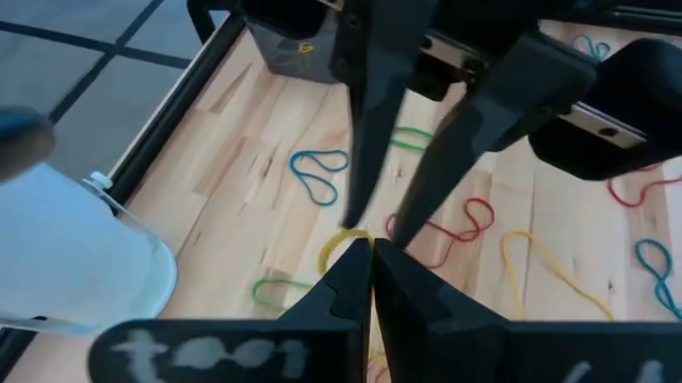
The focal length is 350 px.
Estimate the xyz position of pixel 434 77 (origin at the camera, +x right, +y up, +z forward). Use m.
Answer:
(0.040, 0.052, 0.152)

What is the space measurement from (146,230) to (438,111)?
0.38 m

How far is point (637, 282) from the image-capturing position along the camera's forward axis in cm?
32.9

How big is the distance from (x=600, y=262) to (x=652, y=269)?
1.83 inches

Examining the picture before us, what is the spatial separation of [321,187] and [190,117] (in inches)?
8.52

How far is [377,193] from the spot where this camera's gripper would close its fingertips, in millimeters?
286

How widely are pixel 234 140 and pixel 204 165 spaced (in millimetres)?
49

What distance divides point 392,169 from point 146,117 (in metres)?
1.58

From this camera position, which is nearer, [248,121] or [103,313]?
[103,313]

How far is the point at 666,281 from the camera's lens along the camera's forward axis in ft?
1.07

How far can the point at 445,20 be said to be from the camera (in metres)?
0.12

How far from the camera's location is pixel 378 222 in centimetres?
37.5

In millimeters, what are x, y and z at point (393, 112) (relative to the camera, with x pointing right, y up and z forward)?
(16, 26, 107)

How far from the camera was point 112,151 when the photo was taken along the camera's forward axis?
1.52 m

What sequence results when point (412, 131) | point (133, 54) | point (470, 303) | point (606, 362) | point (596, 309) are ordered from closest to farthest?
point (606, 362)
point (470, 303)
point (596, 309)
point (412, 131)
point (133, 54)

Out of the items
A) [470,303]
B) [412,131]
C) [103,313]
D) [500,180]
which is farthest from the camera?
[412,131]

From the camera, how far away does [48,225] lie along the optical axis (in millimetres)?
221

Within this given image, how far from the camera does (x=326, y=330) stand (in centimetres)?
3.5

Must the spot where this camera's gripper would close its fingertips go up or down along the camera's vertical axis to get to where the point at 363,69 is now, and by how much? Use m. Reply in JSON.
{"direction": "up", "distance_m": 0.059}

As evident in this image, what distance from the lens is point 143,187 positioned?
417mm

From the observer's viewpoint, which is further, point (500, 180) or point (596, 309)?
point (500, 180)

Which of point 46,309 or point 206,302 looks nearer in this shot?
point 46,309

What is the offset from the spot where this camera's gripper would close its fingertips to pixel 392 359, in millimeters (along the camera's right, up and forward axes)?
(2, -21, -26)

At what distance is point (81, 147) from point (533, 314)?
6.082ft

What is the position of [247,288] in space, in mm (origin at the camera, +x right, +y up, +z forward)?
(-97, -95, 351)

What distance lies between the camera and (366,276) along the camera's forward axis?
7.9cm

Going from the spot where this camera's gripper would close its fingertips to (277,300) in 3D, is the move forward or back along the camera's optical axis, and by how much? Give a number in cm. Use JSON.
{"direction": "forward", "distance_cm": 23.3}
